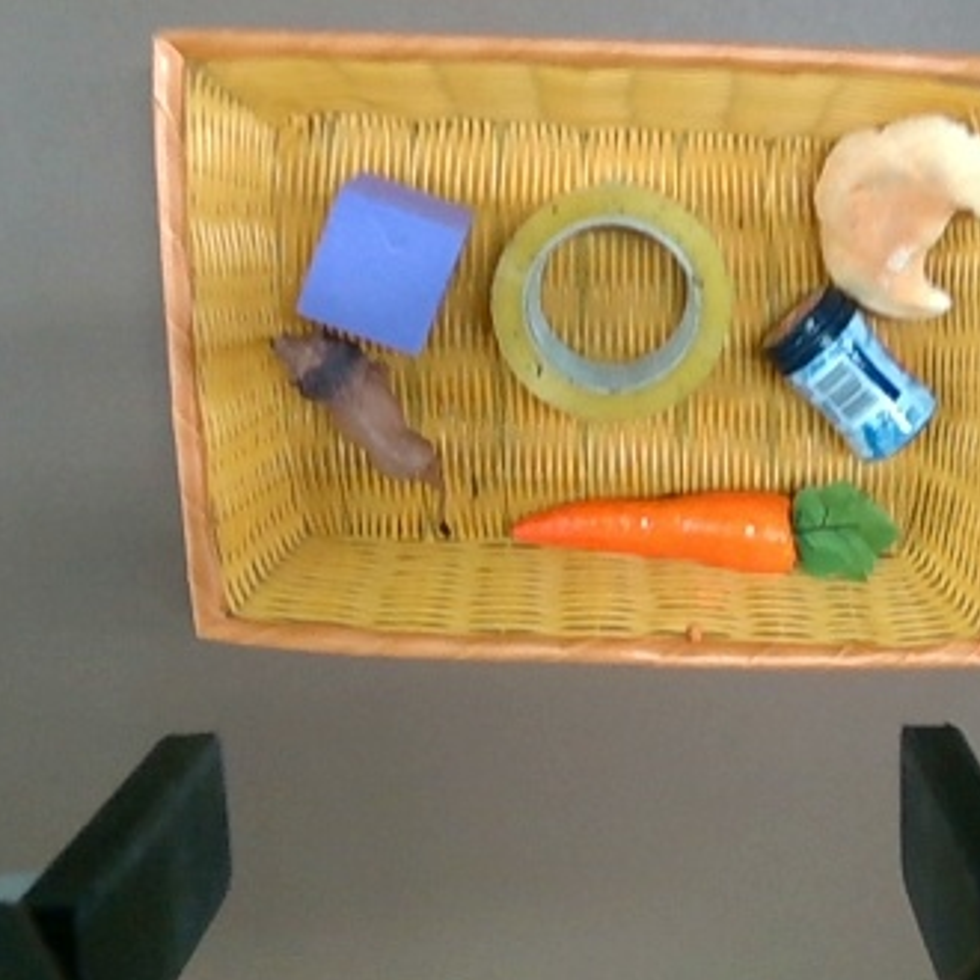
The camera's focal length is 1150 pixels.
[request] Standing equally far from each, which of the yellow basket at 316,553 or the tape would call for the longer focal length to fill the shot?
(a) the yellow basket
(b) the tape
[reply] b
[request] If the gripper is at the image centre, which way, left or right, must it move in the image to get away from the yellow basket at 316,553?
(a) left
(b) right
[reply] b
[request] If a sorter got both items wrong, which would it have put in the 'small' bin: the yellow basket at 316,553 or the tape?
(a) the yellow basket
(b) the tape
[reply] a
